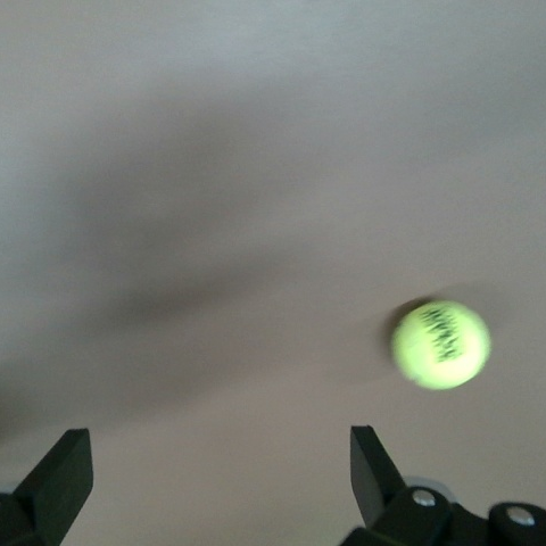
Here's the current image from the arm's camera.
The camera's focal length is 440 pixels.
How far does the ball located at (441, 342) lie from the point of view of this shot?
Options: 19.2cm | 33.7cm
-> 33.7cm
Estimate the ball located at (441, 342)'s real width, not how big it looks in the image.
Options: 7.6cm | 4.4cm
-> 7.6cm
